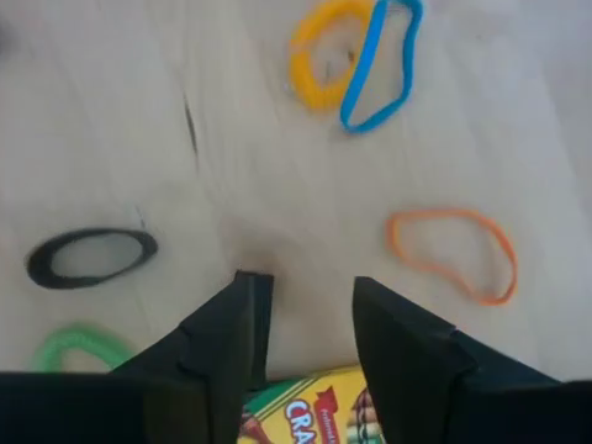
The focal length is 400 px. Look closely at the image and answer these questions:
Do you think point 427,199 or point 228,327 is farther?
point 427,199

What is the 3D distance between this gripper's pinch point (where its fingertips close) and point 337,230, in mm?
98

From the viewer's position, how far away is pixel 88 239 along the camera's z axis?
18.7 cm

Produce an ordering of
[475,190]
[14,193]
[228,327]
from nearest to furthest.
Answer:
[228,327] < [14,193] < [475,190]

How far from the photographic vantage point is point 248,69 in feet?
0.65

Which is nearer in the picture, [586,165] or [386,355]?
[386,355]

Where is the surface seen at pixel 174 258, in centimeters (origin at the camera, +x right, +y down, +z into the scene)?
(-6.0, 1.8, 19.3)

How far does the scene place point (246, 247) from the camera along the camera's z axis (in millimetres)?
198

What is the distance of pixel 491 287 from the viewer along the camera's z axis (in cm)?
21.6

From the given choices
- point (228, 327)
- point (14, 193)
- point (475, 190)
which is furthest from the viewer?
point (475, 190)

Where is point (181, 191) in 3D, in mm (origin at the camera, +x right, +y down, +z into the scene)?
(-56, -15, 193)

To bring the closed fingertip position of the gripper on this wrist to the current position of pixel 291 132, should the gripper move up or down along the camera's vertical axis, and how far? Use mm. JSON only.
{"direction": "up", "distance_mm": 65}

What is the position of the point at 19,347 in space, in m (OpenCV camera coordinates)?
(-0.135, 0.061, 0.183)

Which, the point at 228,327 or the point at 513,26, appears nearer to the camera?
the point at 228,327

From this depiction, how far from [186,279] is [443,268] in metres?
0.13

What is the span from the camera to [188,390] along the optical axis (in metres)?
0.05

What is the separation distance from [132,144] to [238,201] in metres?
0.06

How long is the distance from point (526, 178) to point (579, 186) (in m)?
0.03

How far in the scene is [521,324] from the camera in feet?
0.72

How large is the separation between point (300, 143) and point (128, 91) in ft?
0.29

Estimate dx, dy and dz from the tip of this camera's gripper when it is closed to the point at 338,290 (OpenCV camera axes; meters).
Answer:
(0.020, 0.015, 0.095)

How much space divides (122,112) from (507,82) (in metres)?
0.20

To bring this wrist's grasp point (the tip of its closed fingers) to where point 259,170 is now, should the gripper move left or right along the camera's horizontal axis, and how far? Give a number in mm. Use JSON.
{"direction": "left", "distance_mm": 20}

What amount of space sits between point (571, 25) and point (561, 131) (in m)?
0.06

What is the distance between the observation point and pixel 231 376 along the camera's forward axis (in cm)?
7.2

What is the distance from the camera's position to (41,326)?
184 millimetres

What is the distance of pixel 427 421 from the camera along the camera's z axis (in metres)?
0.07
